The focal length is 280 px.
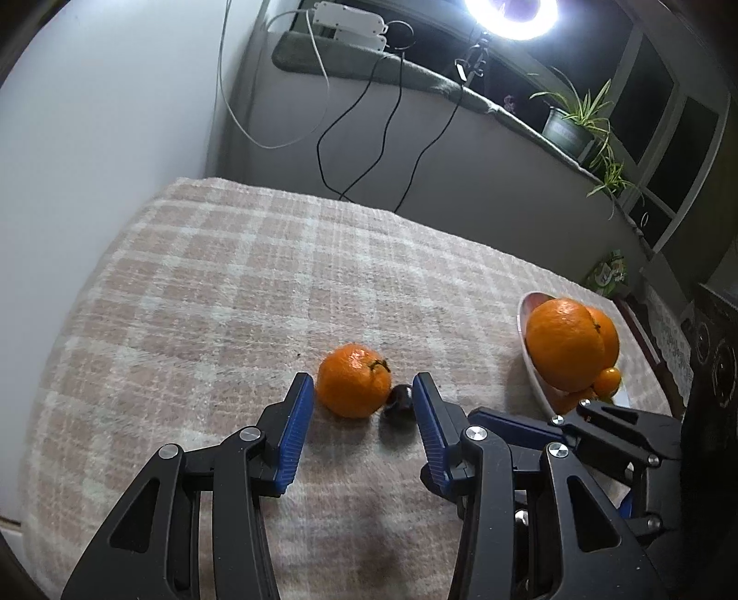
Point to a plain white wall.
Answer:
[92,139]

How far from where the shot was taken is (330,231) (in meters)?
0.25

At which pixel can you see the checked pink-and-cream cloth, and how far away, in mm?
(222, 286), 167 mm

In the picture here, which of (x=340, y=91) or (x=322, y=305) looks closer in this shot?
(x=322, y=305)

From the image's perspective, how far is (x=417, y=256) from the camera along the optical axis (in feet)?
0.86

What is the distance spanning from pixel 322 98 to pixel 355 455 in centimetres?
50.8

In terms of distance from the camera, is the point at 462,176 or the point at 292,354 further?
the point at 462,176

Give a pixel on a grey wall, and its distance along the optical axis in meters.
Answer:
(461, 176), 0.533 meters

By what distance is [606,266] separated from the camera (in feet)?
2.42

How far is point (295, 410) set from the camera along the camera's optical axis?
0.303 feet

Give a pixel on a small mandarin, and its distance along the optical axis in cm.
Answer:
(354, 381), 12.5 cm

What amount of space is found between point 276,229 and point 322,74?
351mm

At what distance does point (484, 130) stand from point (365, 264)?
0.46 m

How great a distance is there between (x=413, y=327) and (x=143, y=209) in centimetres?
25.9

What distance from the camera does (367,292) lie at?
0.21 m

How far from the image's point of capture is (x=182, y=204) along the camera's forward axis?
0.676ft

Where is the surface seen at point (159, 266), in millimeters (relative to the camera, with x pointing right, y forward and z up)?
(-141, 158, 28)

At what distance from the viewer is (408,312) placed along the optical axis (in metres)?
0.21

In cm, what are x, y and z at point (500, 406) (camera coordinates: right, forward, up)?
(9.8, 17.6, -7.1)

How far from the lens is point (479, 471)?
61 millimetres

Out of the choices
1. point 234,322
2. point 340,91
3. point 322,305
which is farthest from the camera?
point 340,91
